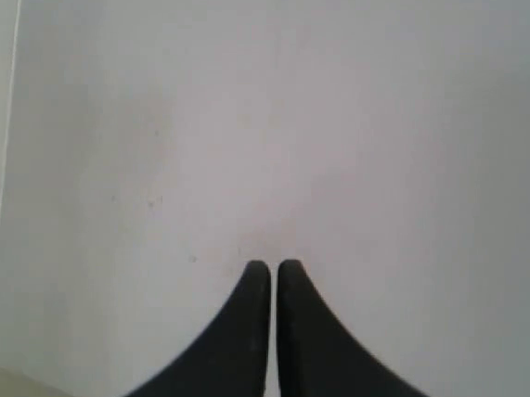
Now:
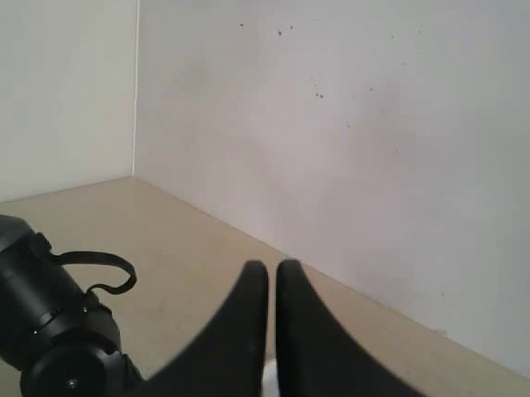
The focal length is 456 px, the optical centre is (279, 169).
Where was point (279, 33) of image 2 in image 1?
[150, 205]
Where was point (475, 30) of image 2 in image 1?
[320, 200]
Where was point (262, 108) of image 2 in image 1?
[135, 278]
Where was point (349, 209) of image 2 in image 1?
hidden
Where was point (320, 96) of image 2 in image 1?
[194, 263]
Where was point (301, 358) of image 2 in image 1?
on the gripper
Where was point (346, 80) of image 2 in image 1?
[217, 246]
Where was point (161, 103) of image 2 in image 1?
[23, 281]
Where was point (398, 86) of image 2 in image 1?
[264, 250]
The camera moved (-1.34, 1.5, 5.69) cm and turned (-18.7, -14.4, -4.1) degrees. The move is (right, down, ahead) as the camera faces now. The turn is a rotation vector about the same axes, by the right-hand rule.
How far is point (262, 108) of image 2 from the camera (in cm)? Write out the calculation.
Match in image 1: (135, 278)
Lens distortion: small
Corrected for the turn = (135, 278) rotated by (18.7, 14.4, 4.1) degrees = (255, 119)
Disparity in y = 119 - 108 = 11 px
Pixels from centre = 119 - 169 = -50 px
Depth = (focal length · move down - pixels from centre · move ahead) / disparity = (456 · 1.5 - (-50) · 5.69) / 11 = (684 - (-284.5)) / 11 = 968.5 / 11 = 88.0 cm
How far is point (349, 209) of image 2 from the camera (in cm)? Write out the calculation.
Match in image 1: hidden, so can't triangulate
Depth ≈ 79.4 cm
